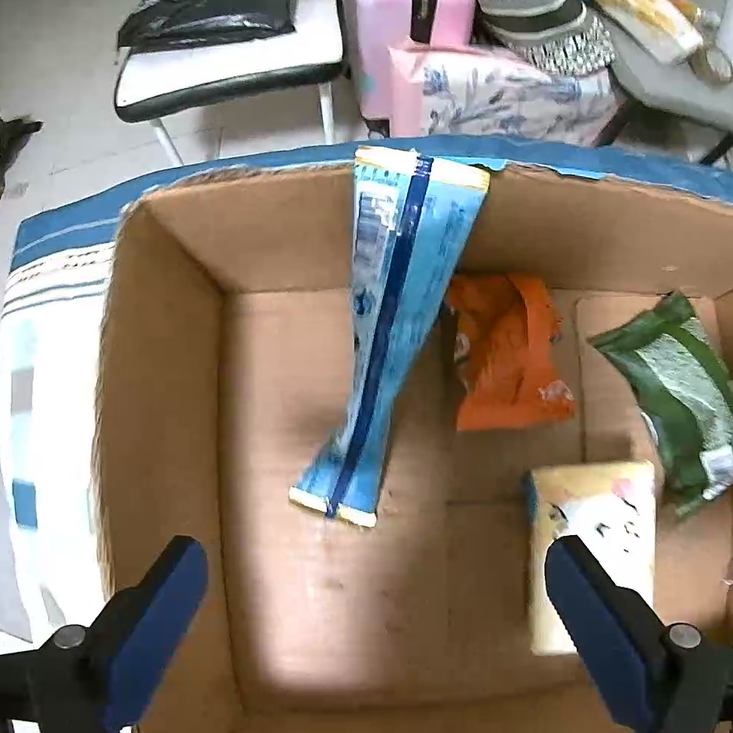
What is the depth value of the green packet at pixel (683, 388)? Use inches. 7.8 in
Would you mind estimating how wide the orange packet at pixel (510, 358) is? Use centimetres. 4.5 cm
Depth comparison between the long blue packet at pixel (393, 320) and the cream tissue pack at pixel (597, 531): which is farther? the cream tissue pack
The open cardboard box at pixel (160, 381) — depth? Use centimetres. 17.2 cm
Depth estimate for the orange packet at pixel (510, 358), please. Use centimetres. 19.0 cm
